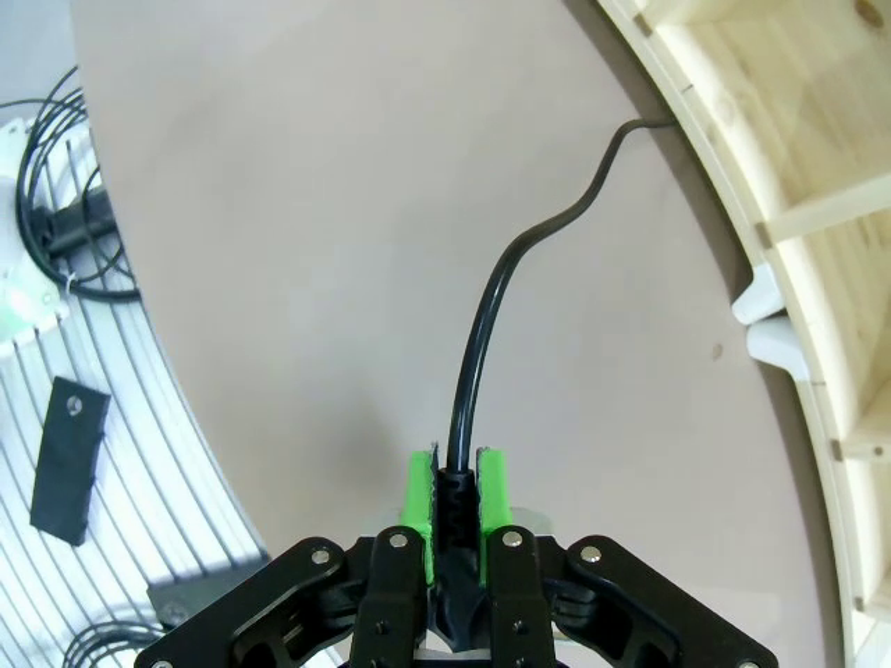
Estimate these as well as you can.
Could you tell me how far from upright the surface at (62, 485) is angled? 83 degrees.
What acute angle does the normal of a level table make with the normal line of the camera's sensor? 15 degrees.
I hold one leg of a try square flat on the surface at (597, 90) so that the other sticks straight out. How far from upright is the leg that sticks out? 0 degrees.
